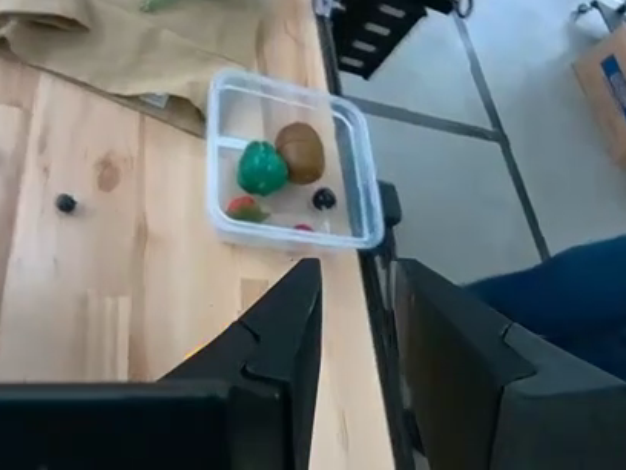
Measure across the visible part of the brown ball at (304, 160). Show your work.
True size ≈ 6.3 cm
Endpoints: (291, 125), (313, 181)
Size in pixels = sqrt((313 - 291)^2 + (181 - 125)^2) = 60 px
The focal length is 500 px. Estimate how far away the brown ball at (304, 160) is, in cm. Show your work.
Depth = focal length * true size / size in pixels = 500 * 6.3 / 60 = 52.5 cm
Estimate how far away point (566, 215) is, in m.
2.33
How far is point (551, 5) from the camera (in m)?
3.48
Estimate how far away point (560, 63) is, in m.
3.10
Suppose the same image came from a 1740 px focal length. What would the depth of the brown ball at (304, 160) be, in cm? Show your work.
Depth = focal length * true size / size in pixels = 1740 * 6.3 / 60 = 182.7 cm
